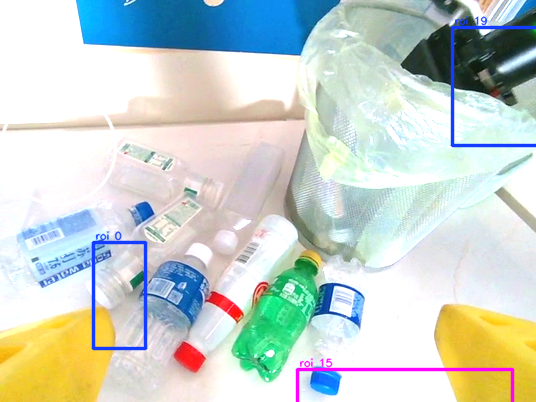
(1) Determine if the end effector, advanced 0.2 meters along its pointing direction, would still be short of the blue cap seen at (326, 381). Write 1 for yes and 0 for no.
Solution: 0
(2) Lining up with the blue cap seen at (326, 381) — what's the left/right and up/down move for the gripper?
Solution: right 0.056 meters, down 0.240 meters
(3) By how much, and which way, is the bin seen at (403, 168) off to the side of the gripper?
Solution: right 0.123 meters
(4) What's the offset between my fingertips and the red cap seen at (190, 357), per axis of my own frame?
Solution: left 0.081 meters, down 0.211 meters, forward 0.157 meters
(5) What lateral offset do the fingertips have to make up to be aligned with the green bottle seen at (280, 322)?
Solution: right 0.010 meters
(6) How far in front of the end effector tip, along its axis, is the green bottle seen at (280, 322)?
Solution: 0.187 meters
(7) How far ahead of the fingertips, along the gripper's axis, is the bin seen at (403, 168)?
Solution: 0.222 meters
